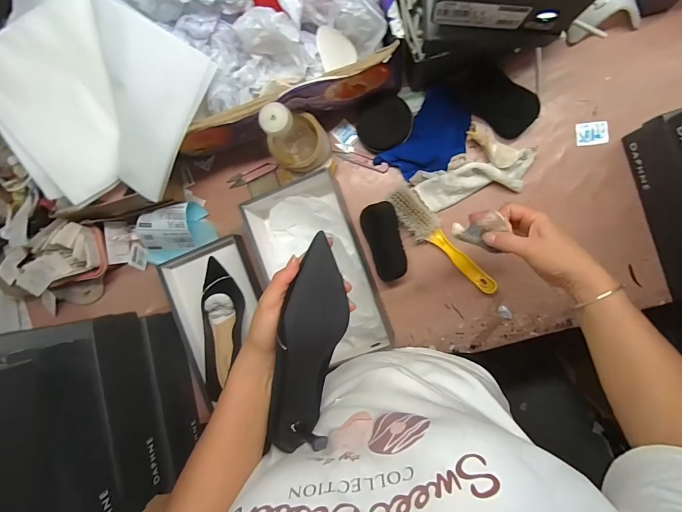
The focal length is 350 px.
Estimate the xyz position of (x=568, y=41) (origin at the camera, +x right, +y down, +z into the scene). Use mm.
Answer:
(359, -337, 554)

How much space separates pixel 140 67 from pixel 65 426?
1.517 ft

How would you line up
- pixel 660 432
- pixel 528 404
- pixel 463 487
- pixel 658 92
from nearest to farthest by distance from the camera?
pixel 463 487, pixel 660 432, pixel 658 92, pixel 528 404

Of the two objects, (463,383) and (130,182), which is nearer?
(463,383)

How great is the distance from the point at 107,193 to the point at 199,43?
287 millimetres

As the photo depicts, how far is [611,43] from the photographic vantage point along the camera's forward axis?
1.791 feet

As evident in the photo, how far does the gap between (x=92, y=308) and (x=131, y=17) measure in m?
0.53

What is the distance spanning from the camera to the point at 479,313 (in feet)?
1.92

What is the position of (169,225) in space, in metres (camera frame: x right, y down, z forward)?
(-0.307, -0.054, 0.639)

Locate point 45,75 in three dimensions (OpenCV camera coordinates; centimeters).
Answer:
(-43.3, -26.4, 52.8)

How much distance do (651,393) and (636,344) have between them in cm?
4.4

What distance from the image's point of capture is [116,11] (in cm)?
46.3

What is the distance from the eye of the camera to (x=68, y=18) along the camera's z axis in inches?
20.08

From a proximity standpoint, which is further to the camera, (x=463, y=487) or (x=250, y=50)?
(x=250, y=50)

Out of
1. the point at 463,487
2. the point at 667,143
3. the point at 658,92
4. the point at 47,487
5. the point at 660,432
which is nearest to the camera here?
the point at 463,487

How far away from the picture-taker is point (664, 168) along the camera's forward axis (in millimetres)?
481

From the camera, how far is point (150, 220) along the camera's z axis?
641mm

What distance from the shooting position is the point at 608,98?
1.816 ft

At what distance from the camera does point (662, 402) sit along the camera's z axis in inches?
12.22

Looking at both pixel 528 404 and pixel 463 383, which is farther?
pixel 528 404

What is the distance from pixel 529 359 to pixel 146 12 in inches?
53.18

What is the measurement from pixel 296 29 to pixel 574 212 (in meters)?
0.50

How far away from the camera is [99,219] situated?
0.66m
